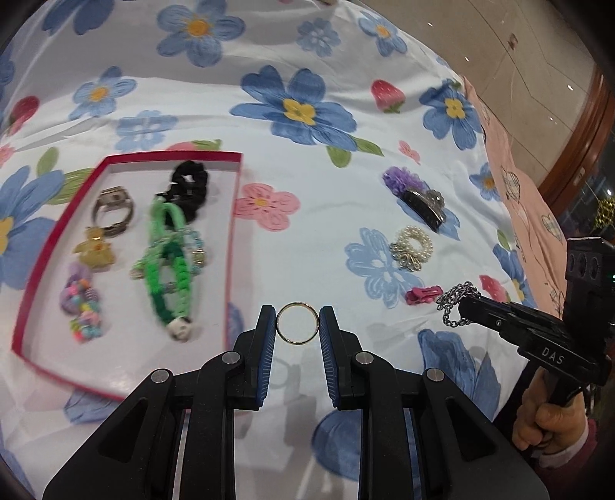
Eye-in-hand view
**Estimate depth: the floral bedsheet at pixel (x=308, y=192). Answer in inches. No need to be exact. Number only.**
12

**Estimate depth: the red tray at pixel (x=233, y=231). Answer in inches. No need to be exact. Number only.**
9

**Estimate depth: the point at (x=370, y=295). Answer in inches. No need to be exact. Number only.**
9

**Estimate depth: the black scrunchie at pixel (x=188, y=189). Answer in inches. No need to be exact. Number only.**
9

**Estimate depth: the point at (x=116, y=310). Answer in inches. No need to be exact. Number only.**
6

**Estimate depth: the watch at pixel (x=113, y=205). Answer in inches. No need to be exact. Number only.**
9

